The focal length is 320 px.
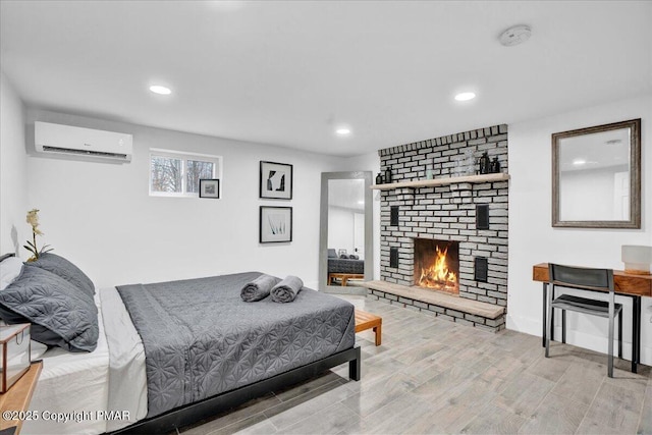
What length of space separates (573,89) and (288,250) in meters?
3.95

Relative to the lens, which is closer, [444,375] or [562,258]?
[444,375]

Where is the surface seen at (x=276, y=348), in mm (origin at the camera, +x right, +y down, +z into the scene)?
(-328, 872, 2109)

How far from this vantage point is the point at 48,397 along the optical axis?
1.46 meters

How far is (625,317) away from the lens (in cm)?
291

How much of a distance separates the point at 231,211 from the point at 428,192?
2.79 metres

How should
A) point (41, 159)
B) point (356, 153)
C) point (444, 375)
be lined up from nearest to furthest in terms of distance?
point (444, 375) < point (41, 159) < point (356, 153)

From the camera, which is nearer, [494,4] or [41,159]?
[494,4]

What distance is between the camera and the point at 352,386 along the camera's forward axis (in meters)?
2.41

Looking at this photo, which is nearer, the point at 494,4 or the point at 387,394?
the point at 494,4

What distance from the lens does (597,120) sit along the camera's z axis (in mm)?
3047

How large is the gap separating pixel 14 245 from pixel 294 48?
2.83 meters

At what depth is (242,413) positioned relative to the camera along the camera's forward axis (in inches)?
82.2

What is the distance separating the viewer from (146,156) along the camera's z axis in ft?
12.4

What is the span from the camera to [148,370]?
1.66 metres

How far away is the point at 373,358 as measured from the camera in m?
2.88

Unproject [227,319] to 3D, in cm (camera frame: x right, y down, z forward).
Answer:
(-65, 67, 211)

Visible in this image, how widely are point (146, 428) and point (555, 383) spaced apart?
284 cm

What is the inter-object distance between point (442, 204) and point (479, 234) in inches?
25.1

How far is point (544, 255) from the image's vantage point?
11.2 ft

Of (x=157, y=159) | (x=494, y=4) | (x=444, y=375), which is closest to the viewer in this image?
(x=494, y=4)

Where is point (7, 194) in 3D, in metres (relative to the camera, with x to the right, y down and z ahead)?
(-2.50, -0.18, 2.50)

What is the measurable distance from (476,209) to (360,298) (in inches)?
85.9
